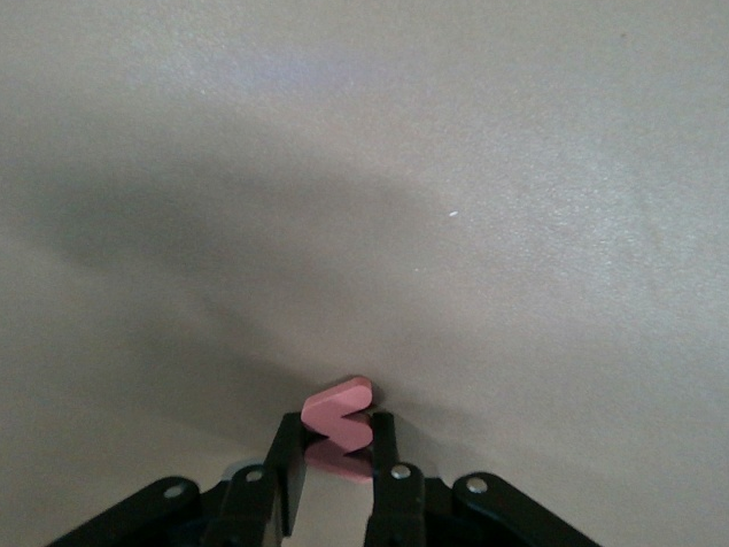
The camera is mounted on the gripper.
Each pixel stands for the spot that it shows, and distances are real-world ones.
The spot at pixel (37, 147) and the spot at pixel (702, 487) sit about 258 millimeters from each other.
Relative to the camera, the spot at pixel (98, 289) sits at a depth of 156 millimeters.
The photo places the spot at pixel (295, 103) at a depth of 143 millimeters.
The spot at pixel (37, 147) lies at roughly 149 millimeters from the camera.
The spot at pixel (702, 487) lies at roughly 154 millimeters from the camera.
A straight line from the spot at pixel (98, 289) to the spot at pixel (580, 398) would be 173 millimeters long.
